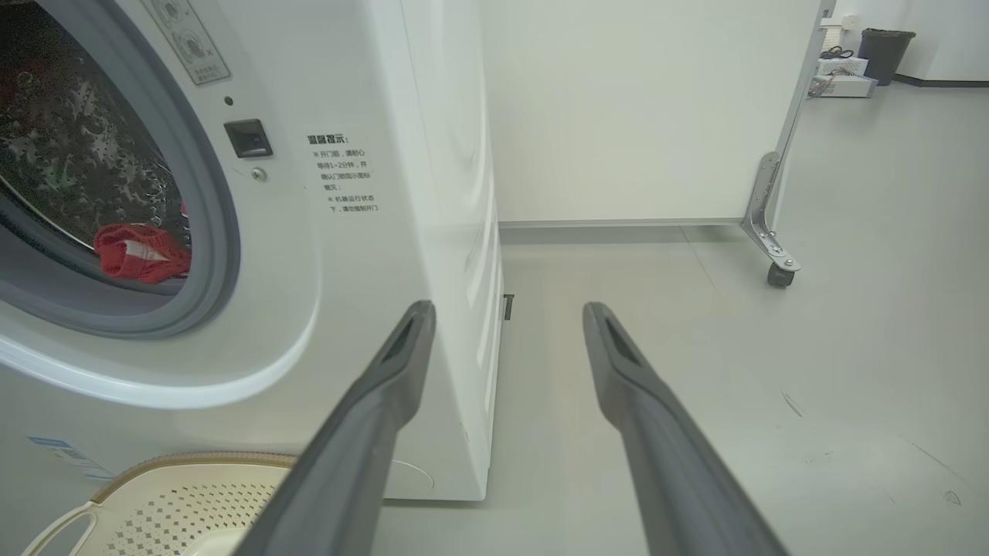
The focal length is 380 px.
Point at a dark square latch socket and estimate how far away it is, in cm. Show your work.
Location: (247, 137)
Opposite edges: (241, 121), (255, 156)
Size in the image = √((255 − 241)² + (156 − 121)²) = 38 px
Physical size ≈ 2.0 cm
Depth = focal length × physical size / size in the image = 380 × 2.0 / 38 = 20.0 cm
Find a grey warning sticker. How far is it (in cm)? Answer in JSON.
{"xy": [185, 42], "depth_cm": 18.6}
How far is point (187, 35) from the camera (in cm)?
18.4
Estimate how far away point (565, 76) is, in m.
0.705
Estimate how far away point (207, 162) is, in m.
0.227
